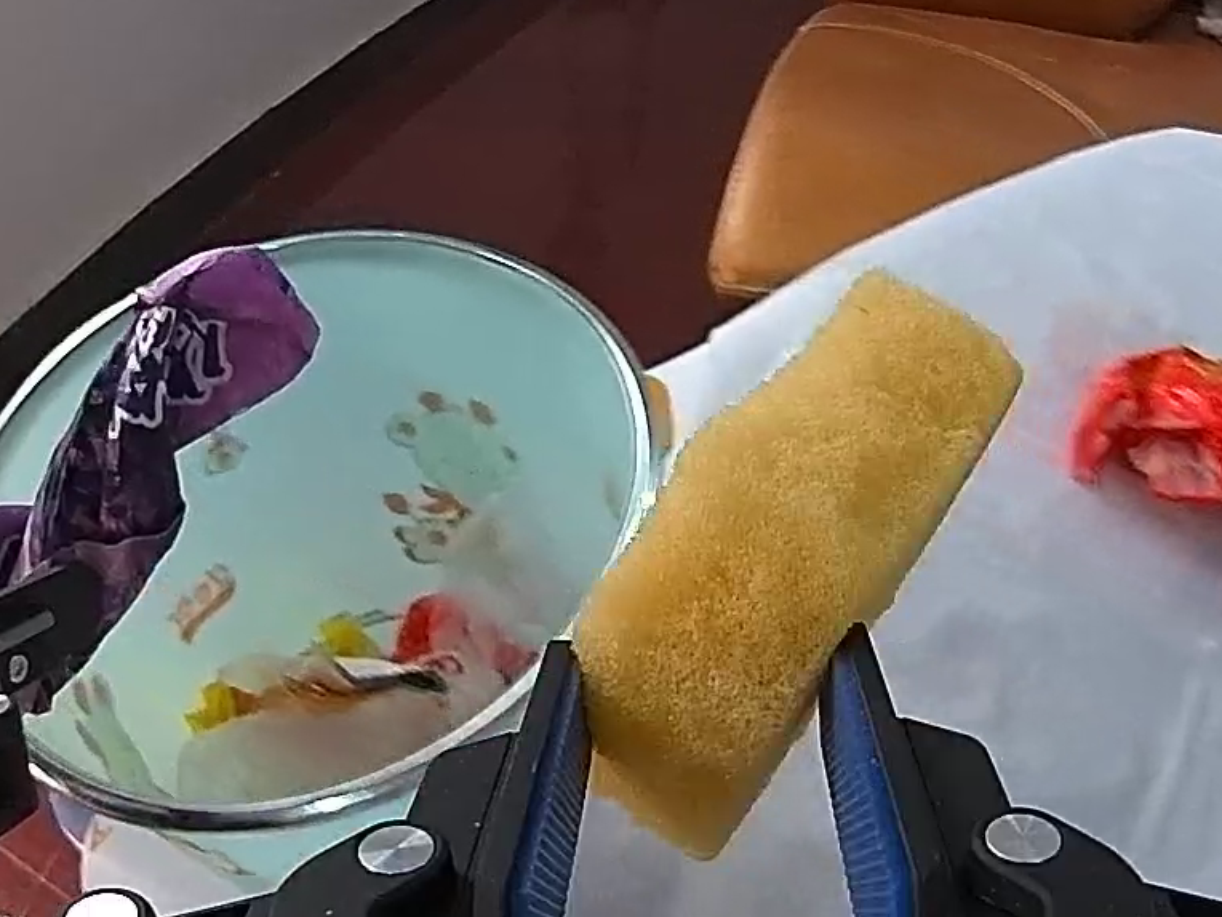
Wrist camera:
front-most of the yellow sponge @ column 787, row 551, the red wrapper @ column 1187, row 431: The yellow sponge.
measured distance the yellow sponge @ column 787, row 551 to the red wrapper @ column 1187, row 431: 6.1 inches.
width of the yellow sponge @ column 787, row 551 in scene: 1.3 inches.
